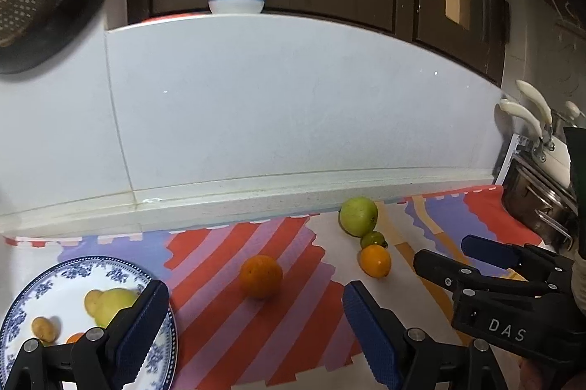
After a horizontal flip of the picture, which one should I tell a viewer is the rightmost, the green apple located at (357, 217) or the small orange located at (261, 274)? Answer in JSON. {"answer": "the small orange"}
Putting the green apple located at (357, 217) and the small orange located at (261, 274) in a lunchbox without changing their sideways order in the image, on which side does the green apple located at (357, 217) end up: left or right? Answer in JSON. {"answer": "right"}
